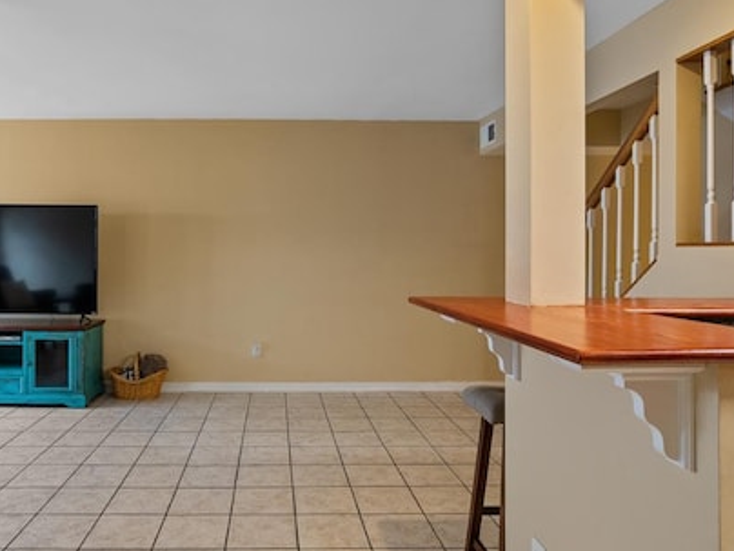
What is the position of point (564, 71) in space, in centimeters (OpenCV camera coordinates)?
(58, -61, 175)

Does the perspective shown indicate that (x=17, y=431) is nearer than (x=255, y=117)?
Yes

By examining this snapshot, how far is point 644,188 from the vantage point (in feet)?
15.7

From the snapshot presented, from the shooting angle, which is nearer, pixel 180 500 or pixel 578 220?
pixel 578 220

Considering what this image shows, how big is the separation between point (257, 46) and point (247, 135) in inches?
70.5

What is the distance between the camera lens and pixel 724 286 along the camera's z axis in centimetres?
262

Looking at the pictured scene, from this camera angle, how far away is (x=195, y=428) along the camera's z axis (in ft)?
13.1

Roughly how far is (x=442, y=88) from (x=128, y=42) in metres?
2.31

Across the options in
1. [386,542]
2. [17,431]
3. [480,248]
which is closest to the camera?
[386,542]

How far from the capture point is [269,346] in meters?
5.10

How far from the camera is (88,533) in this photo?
2.42 m

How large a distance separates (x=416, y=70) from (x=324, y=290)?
7.09ft

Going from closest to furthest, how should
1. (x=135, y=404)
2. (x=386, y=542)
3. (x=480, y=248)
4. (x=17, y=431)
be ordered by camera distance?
1. (x=386, y=542)
2. (x=17, y=431)
3. (x=135, y=404)
4. (x=480, y=248)

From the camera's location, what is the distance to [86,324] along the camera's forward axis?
14.9 ft

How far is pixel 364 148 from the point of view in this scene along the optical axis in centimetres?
519

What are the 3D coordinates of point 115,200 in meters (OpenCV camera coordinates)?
(-2.33, -0.69, 4.84)

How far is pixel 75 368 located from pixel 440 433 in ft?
9.70

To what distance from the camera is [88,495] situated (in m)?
2.80

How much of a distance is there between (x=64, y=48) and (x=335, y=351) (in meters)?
3.32

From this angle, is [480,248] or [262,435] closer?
[262,435]

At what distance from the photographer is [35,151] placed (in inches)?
186

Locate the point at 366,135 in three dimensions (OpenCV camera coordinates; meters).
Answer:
(-0.03, -1.31, 5.19)

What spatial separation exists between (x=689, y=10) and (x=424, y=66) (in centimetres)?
150
